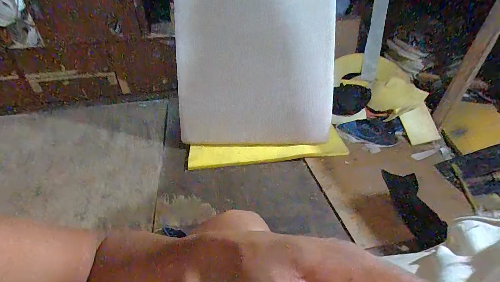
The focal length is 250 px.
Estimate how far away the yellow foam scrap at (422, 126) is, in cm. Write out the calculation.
Edge pixels: (412, 110), (426, 143)
Actual span ~ 16.0 cm
Apparent span = sqrt((426 - 412)**2 + (143 - 110)**2) = 36 px
Distance from the camera = focal length * actual span / apparent span = 250 * 16.0 / 36 = 111.1 cm
